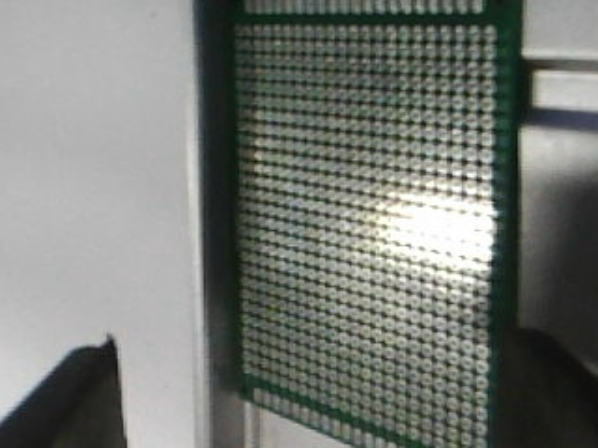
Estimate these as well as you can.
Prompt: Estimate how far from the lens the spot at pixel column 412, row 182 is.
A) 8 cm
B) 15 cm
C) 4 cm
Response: B)

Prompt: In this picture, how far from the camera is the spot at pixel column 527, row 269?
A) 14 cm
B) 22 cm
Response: A)

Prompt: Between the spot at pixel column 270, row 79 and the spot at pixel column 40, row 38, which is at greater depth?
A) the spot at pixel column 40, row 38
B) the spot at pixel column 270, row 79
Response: A)

